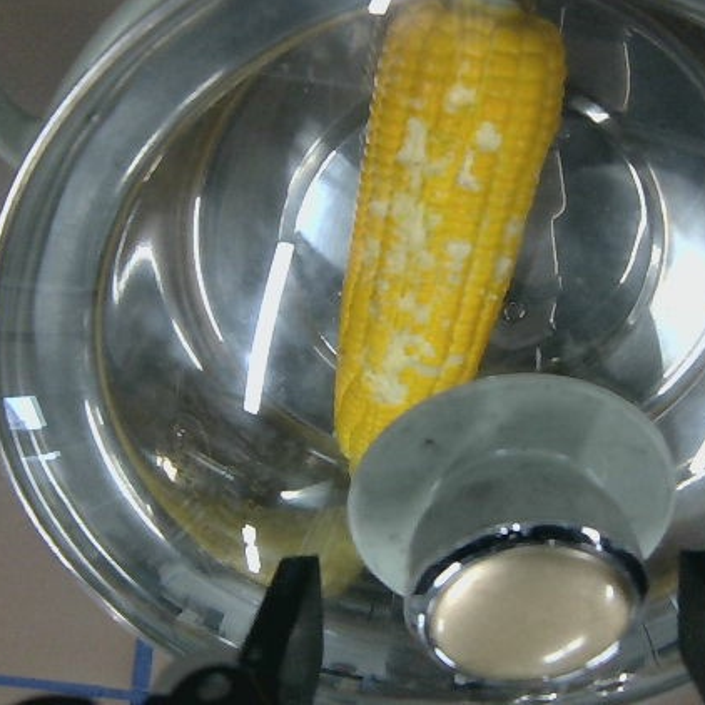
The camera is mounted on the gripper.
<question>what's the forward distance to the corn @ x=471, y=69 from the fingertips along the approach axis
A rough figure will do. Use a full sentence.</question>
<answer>Along the tool axis, the corn @ x=471, y=69 sits beyond the tool tip by 0.04 m.</answer>
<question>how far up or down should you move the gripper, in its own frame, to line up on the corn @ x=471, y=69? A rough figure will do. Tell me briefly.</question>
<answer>It's 0.11 m up in the gripper's frame.</answer>
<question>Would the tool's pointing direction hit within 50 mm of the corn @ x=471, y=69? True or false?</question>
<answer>False</answer>
